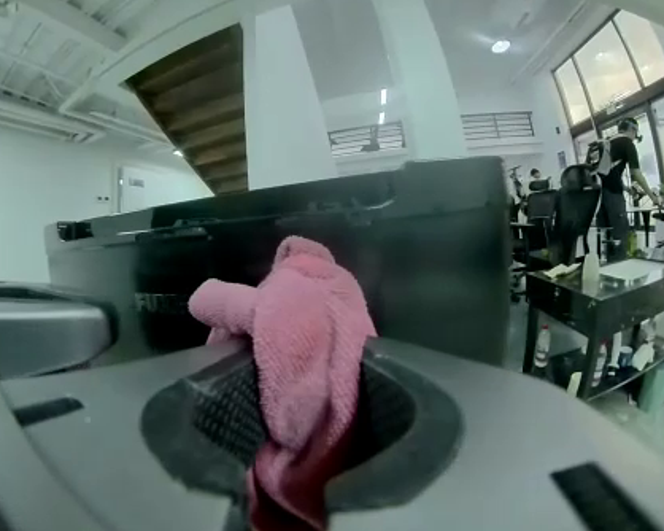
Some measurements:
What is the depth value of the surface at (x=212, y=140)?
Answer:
2.2 m
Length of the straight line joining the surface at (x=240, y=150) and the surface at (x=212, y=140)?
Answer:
0.4 m
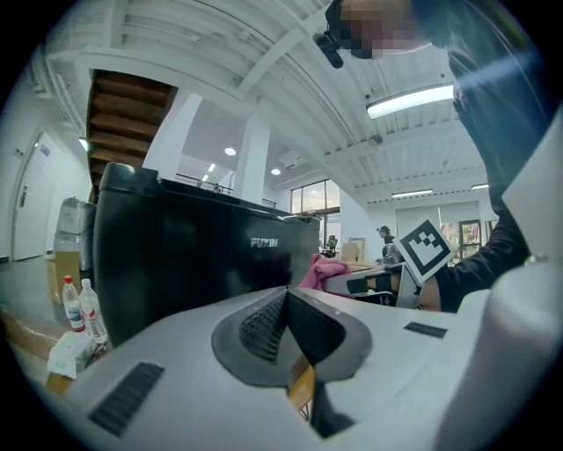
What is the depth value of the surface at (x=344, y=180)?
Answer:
3.1 m
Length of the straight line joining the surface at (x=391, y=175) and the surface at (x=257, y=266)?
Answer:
4.0 m
